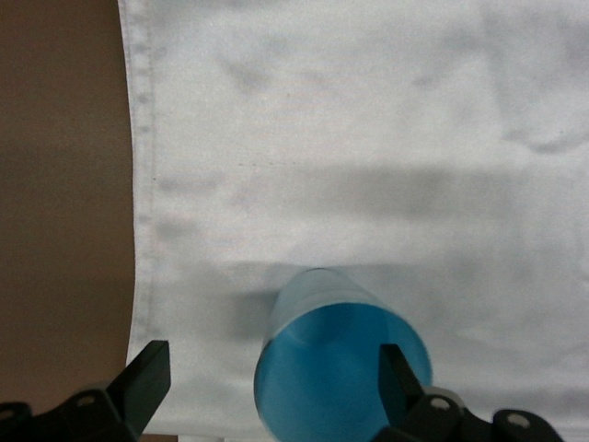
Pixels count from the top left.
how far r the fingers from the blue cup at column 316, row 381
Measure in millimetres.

About 46 mm from the blue cup.

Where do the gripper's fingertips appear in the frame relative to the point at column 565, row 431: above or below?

In the frame, the gripper's fingertips are above the point at column 565, row 431.

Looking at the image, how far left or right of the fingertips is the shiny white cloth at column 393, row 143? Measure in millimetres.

Around 69 mm to the right.

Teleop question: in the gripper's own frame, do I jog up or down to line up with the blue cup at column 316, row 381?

Go down.

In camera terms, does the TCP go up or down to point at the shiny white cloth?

Should be up.

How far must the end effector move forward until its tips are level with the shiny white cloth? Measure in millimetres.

63 mm more.

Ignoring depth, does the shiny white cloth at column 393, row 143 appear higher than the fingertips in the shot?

Yes.

